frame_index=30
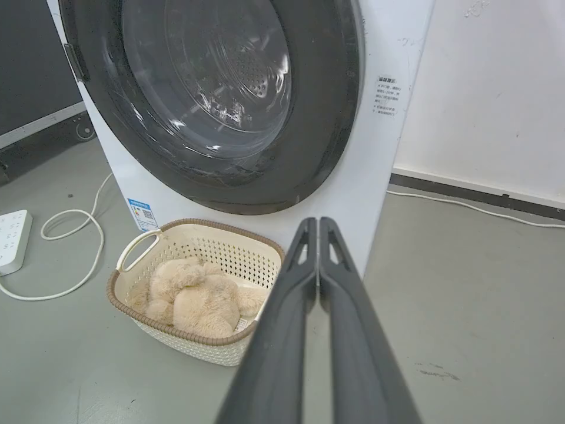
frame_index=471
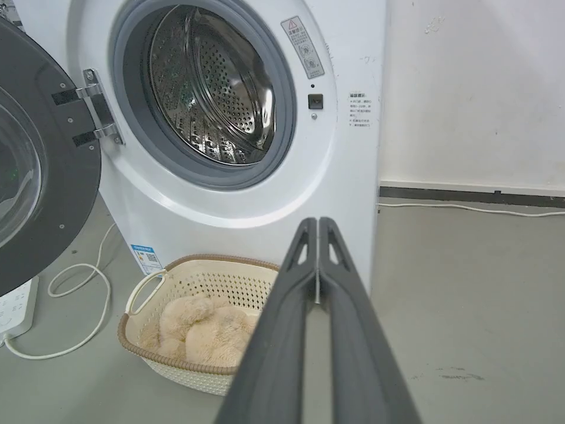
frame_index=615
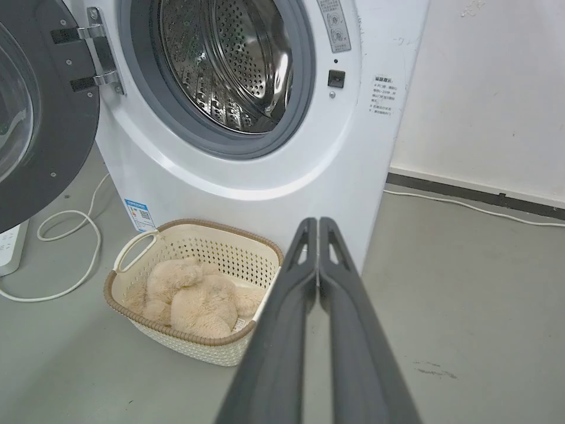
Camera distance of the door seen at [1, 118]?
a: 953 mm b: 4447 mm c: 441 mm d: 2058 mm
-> c
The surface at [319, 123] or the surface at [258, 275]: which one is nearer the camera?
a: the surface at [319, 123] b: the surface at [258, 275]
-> a
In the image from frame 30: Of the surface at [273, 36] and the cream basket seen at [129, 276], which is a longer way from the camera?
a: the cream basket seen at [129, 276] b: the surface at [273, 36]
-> a
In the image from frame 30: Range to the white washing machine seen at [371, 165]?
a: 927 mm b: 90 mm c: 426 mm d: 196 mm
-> c
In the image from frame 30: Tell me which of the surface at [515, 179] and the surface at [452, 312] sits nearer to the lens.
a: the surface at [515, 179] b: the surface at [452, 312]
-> b
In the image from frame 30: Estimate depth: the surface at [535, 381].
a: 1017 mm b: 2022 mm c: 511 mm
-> c
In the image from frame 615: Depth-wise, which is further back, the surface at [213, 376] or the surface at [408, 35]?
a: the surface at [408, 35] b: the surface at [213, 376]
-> b
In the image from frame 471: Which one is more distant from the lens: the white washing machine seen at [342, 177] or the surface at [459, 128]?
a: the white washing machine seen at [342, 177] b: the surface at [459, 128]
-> b
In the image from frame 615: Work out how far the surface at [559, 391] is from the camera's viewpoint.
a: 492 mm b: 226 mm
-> a
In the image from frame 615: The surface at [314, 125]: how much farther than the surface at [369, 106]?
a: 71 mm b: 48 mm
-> a
